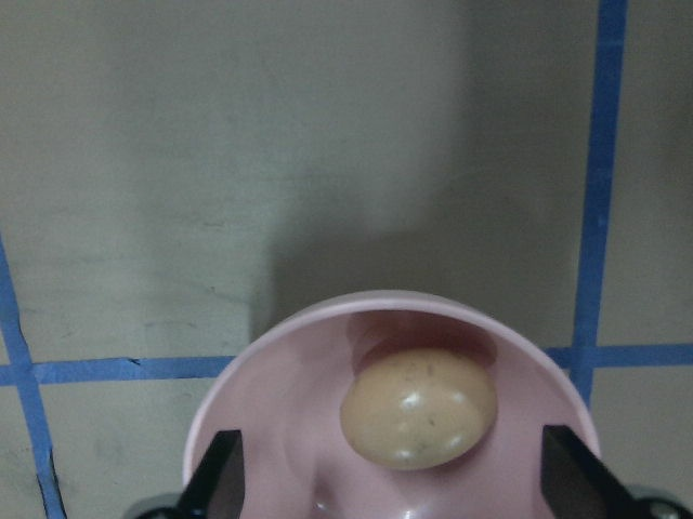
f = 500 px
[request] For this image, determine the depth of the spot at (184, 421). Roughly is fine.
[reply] 0.22 m.
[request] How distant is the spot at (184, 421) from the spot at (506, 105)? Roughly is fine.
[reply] 0.19 m.
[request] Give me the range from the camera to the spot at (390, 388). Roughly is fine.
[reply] 0.19 m.
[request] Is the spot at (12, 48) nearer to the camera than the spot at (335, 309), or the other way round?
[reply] The spot at (335, 309).
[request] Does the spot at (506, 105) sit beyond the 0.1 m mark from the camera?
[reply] Yes.
